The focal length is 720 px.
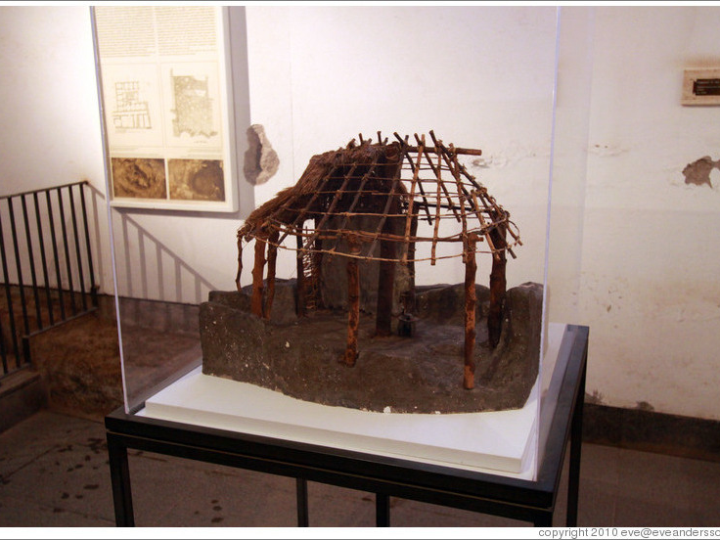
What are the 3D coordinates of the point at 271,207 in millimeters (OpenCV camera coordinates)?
(-301, -211, 2456)

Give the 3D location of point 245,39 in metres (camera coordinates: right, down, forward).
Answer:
(-0.41, -0.83, 2.61)

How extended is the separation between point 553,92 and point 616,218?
80.4 inches

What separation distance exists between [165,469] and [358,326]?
7.87 feet

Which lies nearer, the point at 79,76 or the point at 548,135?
the point at 548,135

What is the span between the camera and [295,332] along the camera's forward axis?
8.10 ft

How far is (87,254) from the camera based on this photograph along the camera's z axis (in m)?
4.35

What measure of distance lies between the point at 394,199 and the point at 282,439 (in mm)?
849

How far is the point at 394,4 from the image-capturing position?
2425mm

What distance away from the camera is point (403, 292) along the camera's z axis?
265 cm

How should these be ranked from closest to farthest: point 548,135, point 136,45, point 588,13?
point 548,135 → point 136,45 → point 588,13

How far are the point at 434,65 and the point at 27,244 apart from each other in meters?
3.82

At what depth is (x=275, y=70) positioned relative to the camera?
267cm

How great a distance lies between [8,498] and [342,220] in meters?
2.83

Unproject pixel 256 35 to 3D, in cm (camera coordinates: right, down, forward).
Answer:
(-37, -85, 262)

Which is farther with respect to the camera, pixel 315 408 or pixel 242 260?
pixel 242 260

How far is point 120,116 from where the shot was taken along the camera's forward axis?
8.06ft

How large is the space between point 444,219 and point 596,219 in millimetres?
1699

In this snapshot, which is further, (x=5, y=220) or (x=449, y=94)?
(x=5, y=220)

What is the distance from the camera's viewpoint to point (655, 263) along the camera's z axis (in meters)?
3.86

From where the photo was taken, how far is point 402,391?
2.22m

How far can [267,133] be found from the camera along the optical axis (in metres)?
2.67

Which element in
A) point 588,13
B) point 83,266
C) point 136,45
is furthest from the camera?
point 83,266
